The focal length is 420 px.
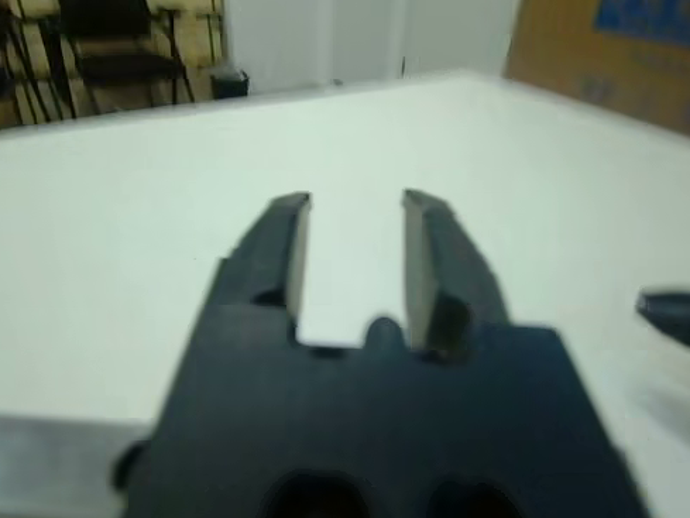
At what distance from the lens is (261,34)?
2.311 m

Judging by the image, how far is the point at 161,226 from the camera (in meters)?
0.361

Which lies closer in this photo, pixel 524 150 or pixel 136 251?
pixel 136 251

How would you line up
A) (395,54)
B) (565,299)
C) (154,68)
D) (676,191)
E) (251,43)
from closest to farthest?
(565,299) → (676,191) → (154,68) → (251,43) → (395,54)

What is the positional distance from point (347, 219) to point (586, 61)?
1.458 meters

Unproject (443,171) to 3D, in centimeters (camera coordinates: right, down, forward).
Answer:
(11.8, -10.4, 49.0)

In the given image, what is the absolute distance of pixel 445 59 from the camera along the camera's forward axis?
94.39 inches

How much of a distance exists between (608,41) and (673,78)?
24.3 centimetres

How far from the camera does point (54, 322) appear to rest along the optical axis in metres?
0.267

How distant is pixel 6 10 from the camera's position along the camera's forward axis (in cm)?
187.7

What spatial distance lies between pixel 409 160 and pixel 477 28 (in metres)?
2.096

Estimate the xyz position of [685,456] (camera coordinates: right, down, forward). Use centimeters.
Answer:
(17.8, 10.4, 21.7)

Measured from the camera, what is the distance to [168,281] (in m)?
0.305

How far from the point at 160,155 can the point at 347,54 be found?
2381 millimetres

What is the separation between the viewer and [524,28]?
61.48 inches

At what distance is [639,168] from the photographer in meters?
0.534

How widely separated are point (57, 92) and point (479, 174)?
228.1cm

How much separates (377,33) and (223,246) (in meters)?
2.621

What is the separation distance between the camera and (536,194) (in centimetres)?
45.6

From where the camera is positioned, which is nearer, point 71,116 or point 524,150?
point 524,150

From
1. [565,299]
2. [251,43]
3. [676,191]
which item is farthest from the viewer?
[251,43]

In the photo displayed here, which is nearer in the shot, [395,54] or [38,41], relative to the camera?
[38,41]

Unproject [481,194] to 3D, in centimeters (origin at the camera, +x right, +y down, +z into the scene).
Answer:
(14.9, -7.1, 44.8)
